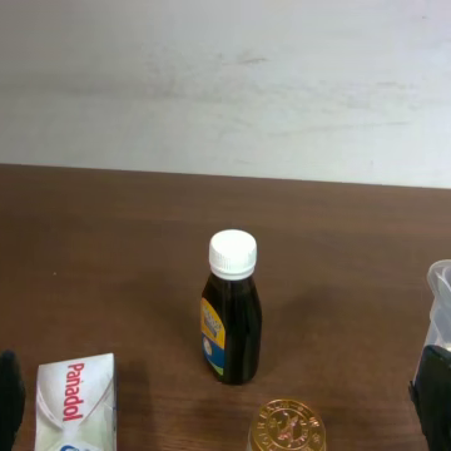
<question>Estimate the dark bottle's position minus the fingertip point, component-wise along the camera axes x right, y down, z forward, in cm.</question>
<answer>(0.6, 1.7, 16.6)</answer>
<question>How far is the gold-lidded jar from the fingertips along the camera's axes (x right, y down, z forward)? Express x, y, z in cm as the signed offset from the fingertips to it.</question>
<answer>(3.5, 7.1, 11.6)</answer>
